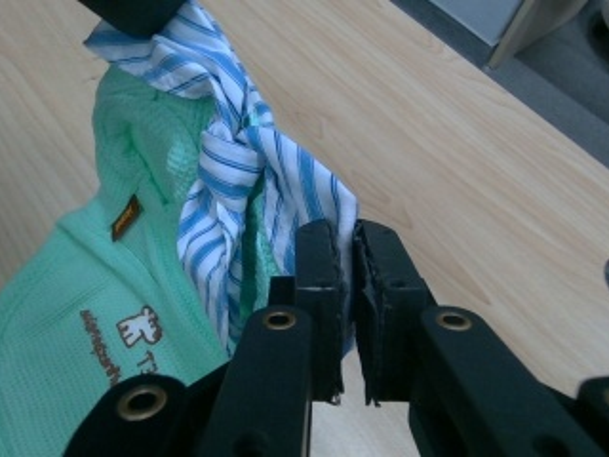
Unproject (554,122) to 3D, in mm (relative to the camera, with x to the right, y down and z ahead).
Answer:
(710, -300, 1159)

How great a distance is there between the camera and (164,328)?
22.3cm

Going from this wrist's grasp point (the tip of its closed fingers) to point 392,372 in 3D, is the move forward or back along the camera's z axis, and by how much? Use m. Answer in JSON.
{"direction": "back", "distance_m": 0.037}

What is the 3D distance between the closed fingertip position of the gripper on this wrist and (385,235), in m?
0.02

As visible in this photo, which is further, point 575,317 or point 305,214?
point 575,317

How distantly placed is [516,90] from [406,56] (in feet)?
3.32

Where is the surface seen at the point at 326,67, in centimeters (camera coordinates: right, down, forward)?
(1.9, -14.2, 36.4)

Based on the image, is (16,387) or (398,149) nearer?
(16,387)

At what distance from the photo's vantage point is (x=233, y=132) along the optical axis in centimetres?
10.8

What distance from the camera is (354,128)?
0.33m

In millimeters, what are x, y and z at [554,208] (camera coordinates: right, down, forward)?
(193, -15, 315)

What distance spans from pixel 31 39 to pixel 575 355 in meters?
0.47

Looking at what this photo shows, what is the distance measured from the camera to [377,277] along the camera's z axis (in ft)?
0.26

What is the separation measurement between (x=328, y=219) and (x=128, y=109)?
9.7cm

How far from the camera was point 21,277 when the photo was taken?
23.7cm

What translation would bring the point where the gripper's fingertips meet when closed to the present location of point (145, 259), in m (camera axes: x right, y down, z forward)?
(-0.101, 0.012, 0.127)

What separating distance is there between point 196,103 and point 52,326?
0.17m

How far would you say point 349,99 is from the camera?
0.35 metres

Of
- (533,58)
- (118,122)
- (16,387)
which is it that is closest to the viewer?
(118,122)

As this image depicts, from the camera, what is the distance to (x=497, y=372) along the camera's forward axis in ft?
0.18

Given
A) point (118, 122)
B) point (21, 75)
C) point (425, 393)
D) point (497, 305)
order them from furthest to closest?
point (21, 75) > point (497, 305) > point (118, 122) > point (425, 393)

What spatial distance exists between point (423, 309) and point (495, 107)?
0.35m

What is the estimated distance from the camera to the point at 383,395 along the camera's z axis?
0.08 m

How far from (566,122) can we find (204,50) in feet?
4.33

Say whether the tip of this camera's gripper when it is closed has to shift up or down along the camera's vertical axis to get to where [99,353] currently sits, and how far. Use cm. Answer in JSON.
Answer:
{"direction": "down", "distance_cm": 6.0}

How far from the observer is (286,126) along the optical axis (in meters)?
0.32

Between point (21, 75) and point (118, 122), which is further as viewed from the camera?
point (21, 75)
